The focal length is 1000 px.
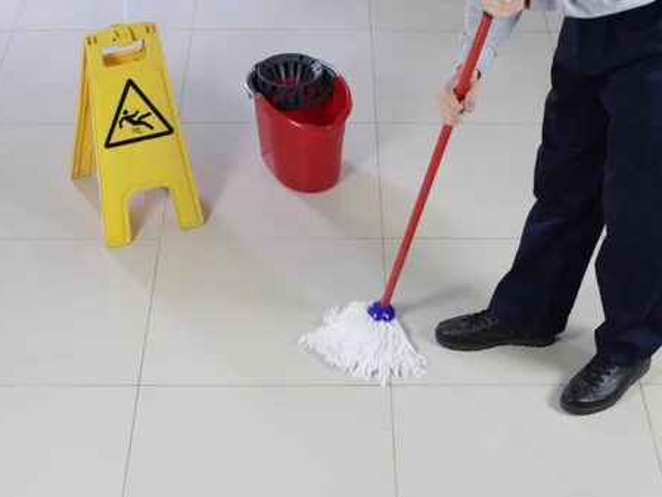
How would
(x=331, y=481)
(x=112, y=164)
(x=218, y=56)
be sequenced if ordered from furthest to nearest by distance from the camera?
1. (x=218, y=56)
2. (x=112, y=164)
3. (x=331, y=481)

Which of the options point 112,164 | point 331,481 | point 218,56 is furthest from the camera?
point 218,56

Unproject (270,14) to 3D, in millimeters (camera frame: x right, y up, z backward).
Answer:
(-171, 662, -2840)

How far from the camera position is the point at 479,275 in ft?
6.91

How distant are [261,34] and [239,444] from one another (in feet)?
4.44

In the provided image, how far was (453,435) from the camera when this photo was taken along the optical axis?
70.9 inches

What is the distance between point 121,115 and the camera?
2.00 m

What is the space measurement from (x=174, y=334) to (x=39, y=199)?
52 cm

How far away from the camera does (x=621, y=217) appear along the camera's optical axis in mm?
1551

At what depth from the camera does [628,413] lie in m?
1.85

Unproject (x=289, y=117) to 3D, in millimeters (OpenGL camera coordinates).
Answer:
(-89, 284, -2178)

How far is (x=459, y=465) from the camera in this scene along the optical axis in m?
1.76

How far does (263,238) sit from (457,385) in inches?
22.1

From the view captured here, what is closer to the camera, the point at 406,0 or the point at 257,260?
the point at 257,260

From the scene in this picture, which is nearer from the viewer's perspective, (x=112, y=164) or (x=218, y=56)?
(x=112, y=164)

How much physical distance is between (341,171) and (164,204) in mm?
412

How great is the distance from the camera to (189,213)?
2176 millimetres

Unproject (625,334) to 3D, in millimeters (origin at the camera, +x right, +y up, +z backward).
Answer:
(527, -153, -1783)

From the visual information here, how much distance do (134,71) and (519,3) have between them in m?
0.88

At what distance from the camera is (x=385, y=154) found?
2.38 m

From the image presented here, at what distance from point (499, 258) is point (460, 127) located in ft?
1.49

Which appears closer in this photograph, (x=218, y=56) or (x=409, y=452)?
(x=409, y=452)

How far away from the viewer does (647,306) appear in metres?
1.70
